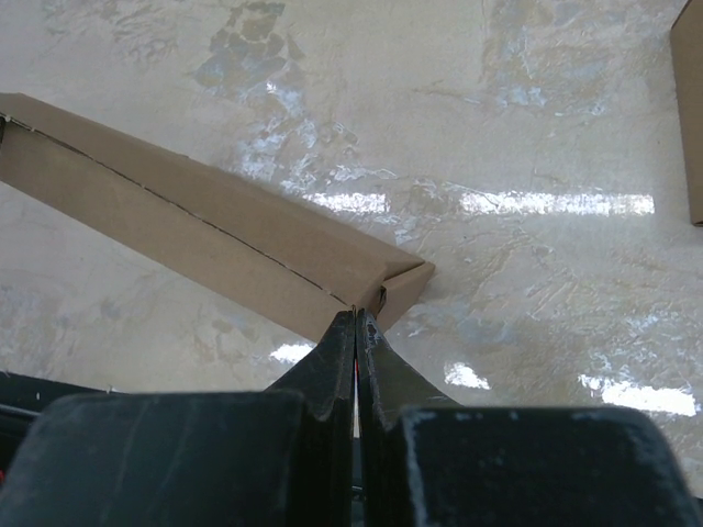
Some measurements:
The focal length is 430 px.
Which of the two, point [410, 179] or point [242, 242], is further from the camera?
point [410, 179]

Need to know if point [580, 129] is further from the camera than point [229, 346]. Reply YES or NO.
NO

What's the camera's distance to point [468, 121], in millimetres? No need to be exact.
~274 mm

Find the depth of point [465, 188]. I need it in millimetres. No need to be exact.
~274 mm

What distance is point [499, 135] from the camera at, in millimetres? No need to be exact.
~268 mm

